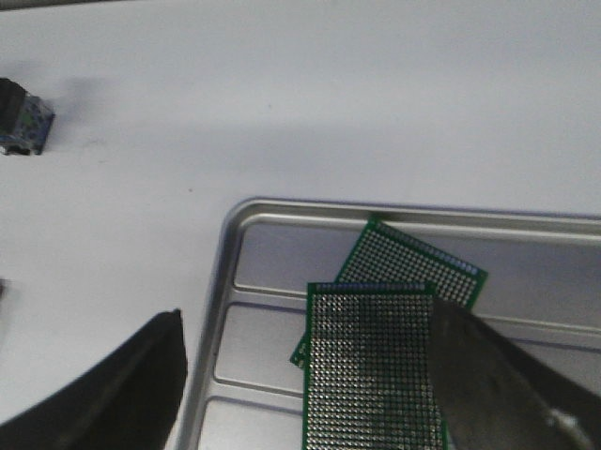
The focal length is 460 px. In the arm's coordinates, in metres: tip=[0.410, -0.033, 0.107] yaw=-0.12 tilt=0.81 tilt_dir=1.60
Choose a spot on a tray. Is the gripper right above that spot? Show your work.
Tray: pixel (280, 246)
Where the gripper would land: (344, 379)
Error right in the picture ≈ -0.029 m
Error up in the picture ≈ 0.067 m
Picture right, in the arm's axes = (cos(yaw), sin(yaw)) = (cos(-0.12), sin(-0.12)) = (0.993, -0.120)
Picture up, in the arm's axes = (-sin(yaw), cos(yaw)) = (0.120, 0.993)
Move = error right * picture right + error up * picture up = -0.029 * (0.993, -0.120) + 0.067 * (0.120, 0.993) = (-0.021, 0.070) m
New position = tip + move = (0.410, -0.033) + (-0.021, 0.070) = (0.389, 0.037) m
Length of the move = sqrt((-0.021)^2 + 0.070^2) = 0.073 m
Lined up (within 0.02 m)? 0.073 >= 0.02, so no
